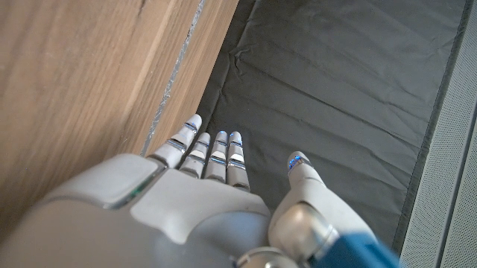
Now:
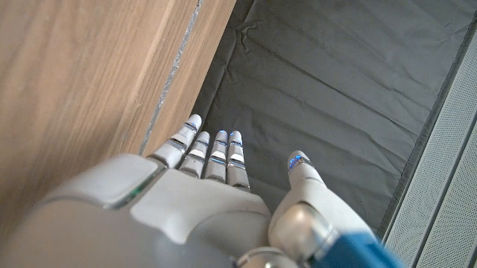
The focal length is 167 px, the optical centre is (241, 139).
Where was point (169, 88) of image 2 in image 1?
[160, 117]
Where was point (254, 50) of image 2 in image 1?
[248, 72]
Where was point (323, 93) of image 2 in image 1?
[320, 110]
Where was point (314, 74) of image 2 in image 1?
[308, 92]
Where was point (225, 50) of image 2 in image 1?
[219, 74]
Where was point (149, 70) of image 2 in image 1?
[136, 103]
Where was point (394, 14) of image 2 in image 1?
[381, 32]
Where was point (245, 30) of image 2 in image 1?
[238, 54]
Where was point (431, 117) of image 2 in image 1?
[429, 129]
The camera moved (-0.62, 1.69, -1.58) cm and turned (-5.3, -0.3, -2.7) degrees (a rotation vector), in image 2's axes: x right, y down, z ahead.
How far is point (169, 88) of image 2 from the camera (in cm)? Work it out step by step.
Match in image 1: (160, 117)
Lens distortion: small
Corrected for the turn = (160, 117) rotated by (5.3, 0.3, 2.7) degrees = (161, 97)
Shift in y = 97 - 88 = 9 px, too small to triangulate
Depth ≈ 29.9 cm
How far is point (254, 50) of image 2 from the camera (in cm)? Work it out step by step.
Match in image 1: (248, 72)
Lens distortion: small, but non-square pixels can throw off triangulation
Depth ≈ 54.9 cm
